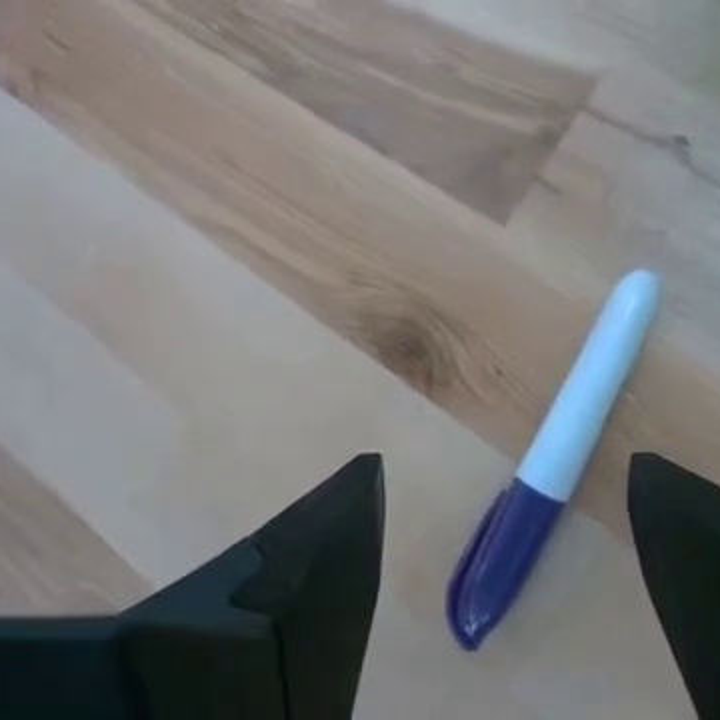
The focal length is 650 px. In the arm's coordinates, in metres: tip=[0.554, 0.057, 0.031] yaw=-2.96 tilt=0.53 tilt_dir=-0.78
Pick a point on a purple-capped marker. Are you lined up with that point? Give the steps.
Purple-capped marker: at (497, 561)
Spot straight below the gripper: (539, 459)
Error right in the picture ≈ -0.009 m
Error up in the picture ≈ -0.023 m
Picture right, in the arm's axes = (cos(yaw), sin(yaw)) = (cos(-2.96), sin(-2.96)) = (-0.984, -0.181)
Picture up, in the arm's axes = (-sin(yaw), cos(yaw)) = (0.181, -0.984)
Move = error right · picture right + error up · picture up = -0.009 · (-0.984, -0.181) + (-0.023) · (0.181, -0.984) = (0.005, 0.024) m
Goal = tip + move = (0.554, 0.057) + (0.005, 0.024) = (0.559, 0.081) m
Length of the move = √(0.005² + 0.024²) = 0.025 m
Lined up (within 0.02 m)? 0.025 ≥ 0.02, so no
